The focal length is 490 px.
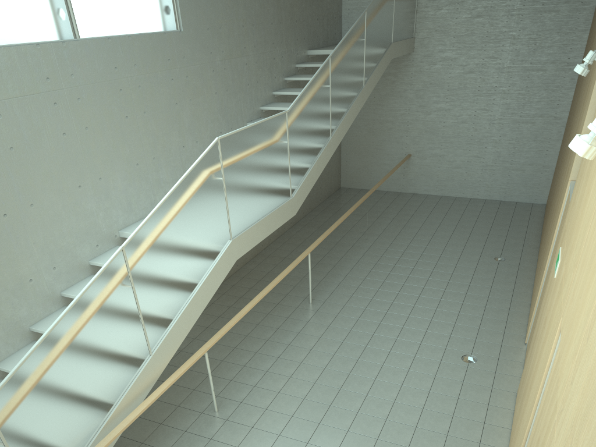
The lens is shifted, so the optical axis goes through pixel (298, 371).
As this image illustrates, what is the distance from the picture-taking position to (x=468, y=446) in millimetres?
4952

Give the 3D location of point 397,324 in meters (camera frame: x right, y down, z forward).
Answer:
(1.39, -0.66, 6.91)

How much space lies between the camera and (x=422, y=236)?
373 inches

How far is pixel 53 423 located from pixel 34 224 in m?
2.33

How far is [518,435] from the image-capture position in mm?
4121

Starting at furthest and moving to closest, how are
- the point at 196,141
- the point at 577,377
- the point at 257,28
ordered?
the point at 257,28
the point at 196,141
the point at 577,377

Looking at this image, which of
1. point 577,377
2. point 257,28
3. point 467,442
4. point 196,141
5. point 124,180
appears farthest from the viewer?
point 257,28

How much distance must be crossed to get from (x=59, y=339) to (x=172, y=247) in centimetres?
140

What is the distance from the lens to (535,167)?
1035cm

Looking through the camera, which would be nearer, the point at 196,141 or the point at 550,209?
the point at 196,141

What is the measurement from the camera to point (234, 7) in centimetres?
698

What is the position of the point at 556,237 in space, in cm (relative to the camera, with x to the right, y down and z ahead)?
(287, -150, 550)

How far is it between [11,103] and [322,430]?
419 cm

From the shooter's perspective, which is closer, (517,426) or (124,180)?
(517,426)

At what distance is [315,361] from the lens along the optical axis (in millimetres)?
6272

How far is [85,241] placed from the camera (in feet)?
17.9

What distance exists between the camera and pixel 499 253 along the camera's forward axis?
8.69 metres

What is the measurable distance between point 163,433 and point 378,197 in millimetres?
8479

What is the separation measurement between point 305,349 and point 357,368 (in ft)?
2.59

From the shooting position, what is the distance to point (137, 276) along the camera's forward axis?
4096 mm

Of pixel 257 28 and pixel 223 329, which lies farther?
pixel 257 28

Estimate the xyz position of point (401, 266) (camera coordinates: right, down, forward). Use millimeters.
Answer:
(1763, -1796, 8438)

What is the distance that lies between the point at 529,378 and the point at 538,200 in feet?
26.2
